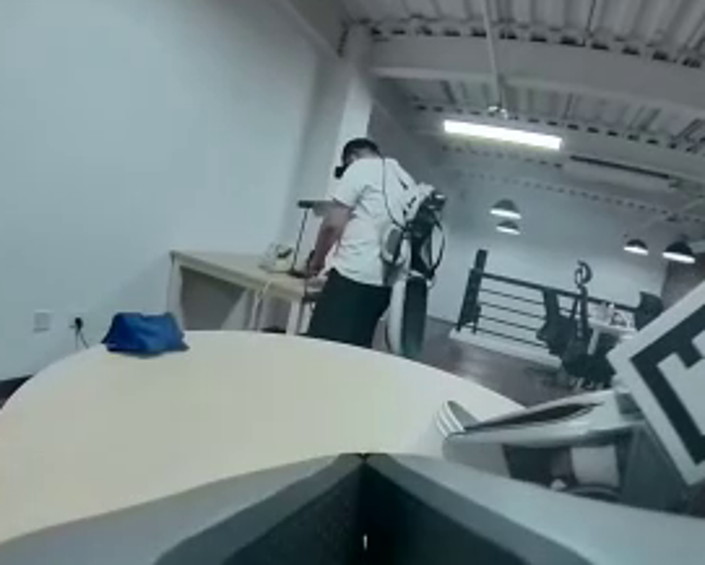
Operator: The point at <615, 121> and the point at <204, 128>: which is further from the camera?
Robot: point at <615, 121>
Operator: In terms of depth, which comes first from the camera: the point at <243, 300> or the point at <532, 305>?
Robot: point at <243, 300>
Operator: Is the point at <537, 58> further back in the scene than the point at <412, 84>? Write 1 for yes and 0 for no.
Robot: 0
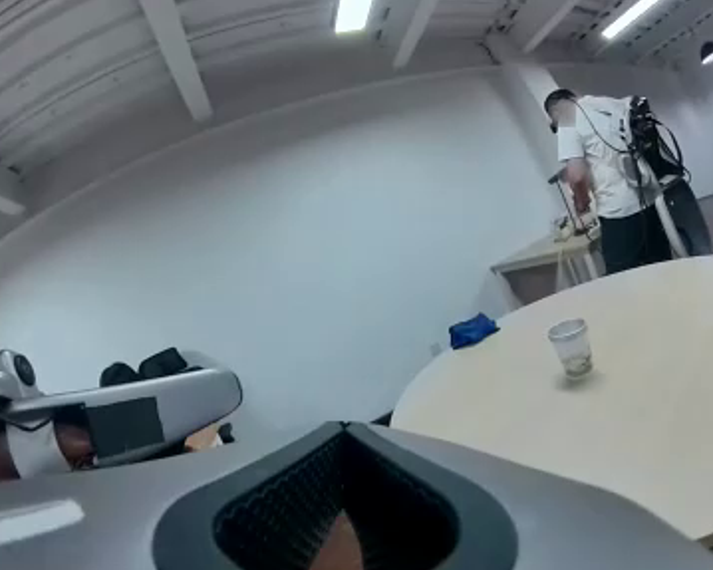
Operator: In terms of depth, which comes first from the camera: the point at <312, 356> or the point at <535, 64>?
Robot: point at <312, 356>
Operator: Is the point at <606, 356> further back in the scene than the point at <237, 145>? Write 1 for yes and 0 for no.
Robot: 0
